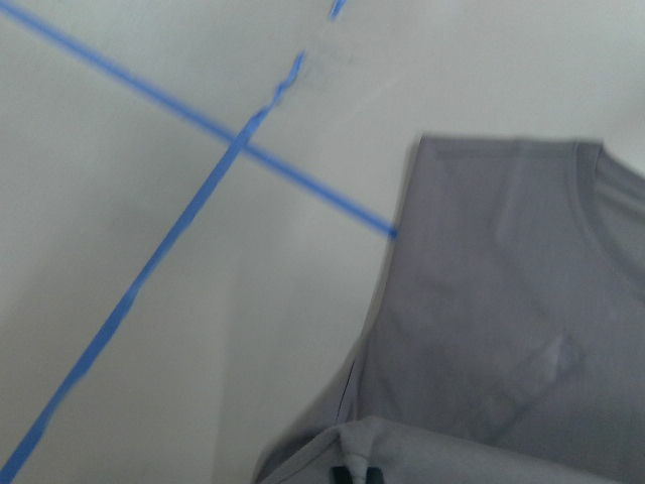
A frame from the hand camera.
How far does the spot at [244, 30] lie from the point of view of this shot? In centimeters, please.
Its depth is about 40.7 centimeters.
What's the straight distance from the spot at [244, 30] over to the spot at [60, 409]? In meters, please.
Roughly 0.328 meters.
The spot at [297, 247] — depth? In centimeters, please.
Roughly 35.7 centimeters.
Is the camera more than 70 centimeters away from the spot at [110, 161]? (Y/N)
N
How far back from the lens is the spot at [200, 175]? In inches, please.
Close to 14.4 inches.
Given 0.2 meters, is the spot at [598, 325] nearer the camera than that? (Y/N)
N
